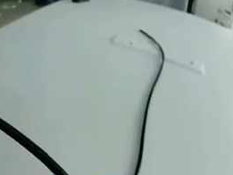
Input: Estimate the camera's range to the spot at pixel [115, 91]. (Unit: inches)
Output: 16.4
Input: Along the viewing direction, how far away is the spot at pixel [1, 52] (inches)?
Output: 19.5
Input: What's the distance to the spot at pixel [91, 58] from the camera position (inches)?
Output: 19.8
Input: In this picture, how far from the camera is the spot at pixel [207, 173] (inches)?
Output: 11.2
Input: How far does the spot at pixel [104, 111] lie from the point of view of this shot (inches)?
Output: 14.5
